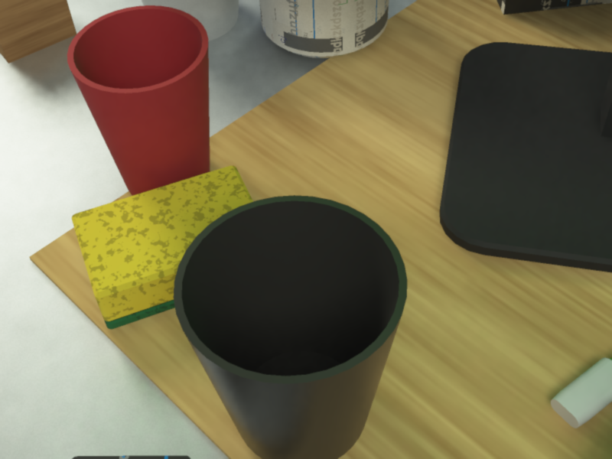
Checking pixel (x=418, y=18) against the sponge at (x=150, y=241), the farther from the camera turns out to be pixel (x=418, y=18).
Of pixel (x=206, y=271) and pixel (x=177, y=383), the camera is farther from pixel (x=177, y=383).
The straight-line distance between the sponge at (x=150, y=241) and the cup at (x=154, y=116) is 6.0 cm.
